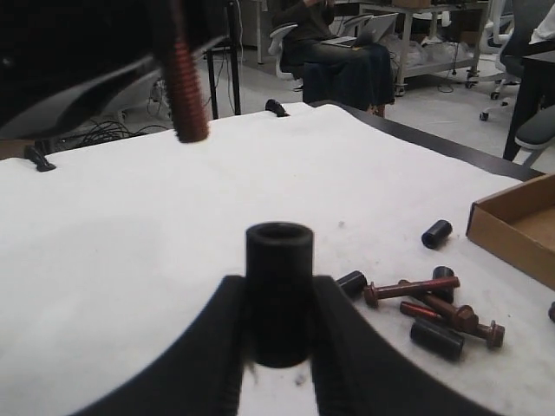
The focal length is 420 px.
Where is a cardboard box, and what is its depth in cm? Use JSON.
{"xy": [512, 243], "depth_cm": 38.8}
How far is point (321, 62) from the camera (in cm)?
242.3
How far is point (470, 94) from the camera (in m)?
3.257
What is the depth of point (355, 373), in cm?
7.2
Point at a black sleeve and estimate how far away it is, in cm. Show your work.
Position in the image: (277, 290)
Endpoints: (279, 222), (279, 367)
Size in the image = 367 − 222 = 145 px
True size ≈ 3.7 cm
Distance from the camera = focal length × true size / size in the image = 420 × 3.7 / 145 = 10.7 cm
